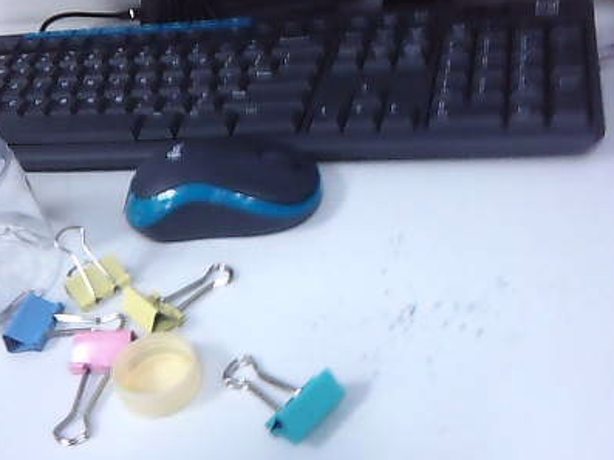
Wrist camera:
> Would the blue computer mouse seen at <198, 188> make it through a 6 centimetres-wide passage? (Y/N)
Y
> Give the true size of the blue computer mouse seen at <198, 188> along its longest axis. Tell me briefly.
The overall length of the blue computer mouse seen at <198, 188> works out to 9.1 centimetres.
